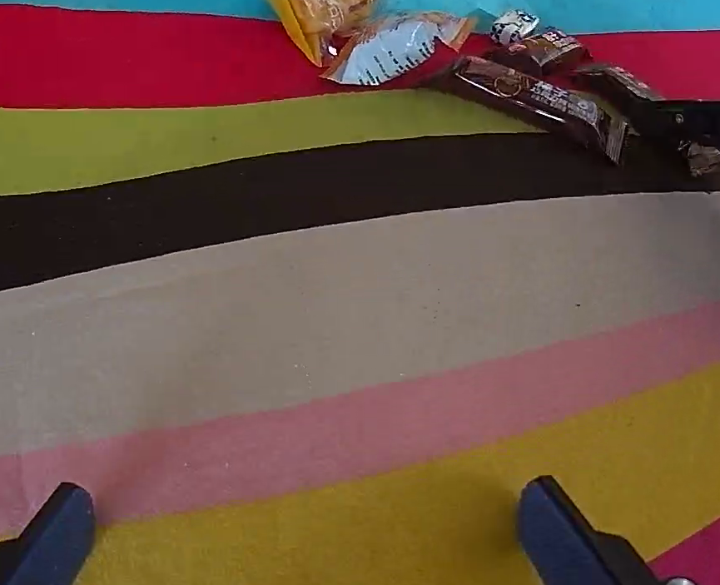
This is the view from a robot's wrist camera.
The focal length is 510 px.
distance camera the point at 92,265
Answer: 15.0 centimetres
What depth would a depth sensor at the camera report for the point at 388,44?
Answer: 21.3 centimetres
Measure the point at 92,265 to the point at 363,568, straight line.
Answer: 12.3 centimetres
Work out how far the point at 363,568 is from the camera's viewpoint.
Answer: 10.2 centimetres
